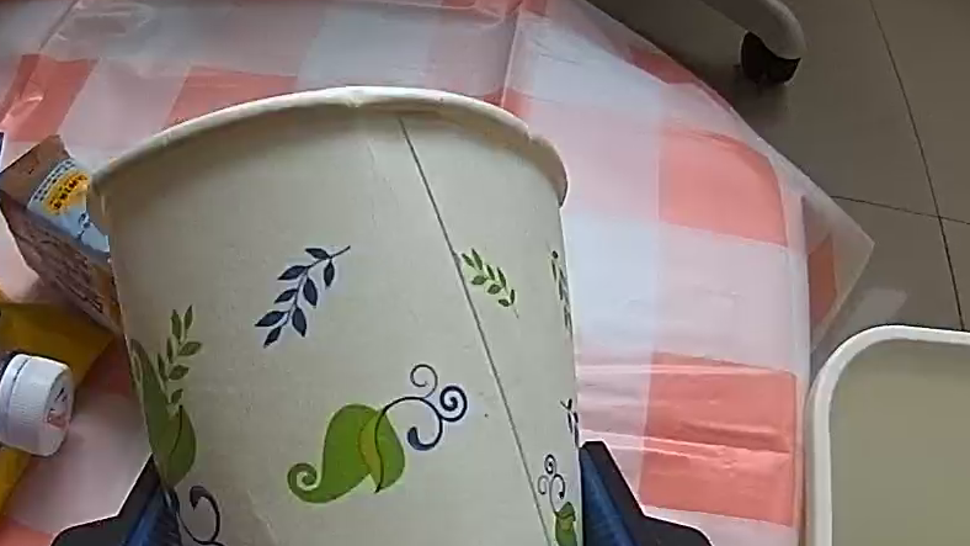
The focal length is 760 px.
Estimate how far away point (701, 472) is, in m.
0.22
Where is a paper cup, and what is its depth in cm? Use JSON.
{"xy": [340, 270], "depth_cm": 8.8}
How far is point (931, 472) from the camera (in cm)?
27.2
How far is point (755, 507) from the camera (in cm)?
21.5
